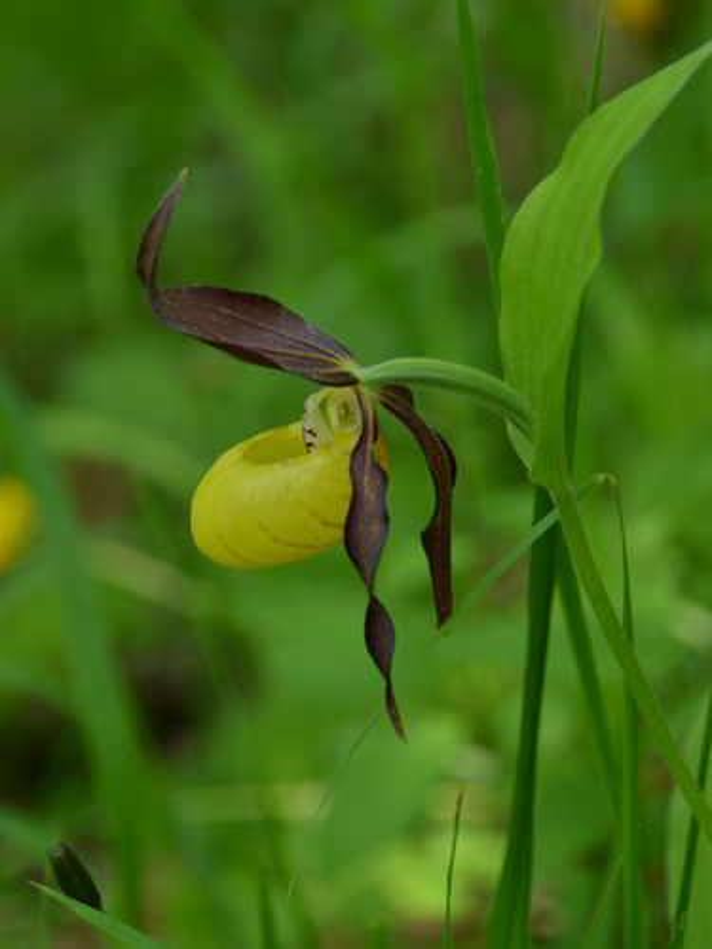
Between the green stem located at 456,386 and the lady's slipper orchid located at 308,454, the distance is 5 centimeters.
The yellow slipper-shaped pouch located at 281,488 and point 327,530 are 1 centimeter apart.
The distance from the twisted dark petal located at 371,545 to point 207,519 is 3 centimeters.
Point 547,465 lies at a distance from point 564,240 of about 3 centimeters.
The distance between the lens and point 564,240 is 27 centimeters.
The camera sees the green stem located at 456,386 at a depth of 28 centimeters.
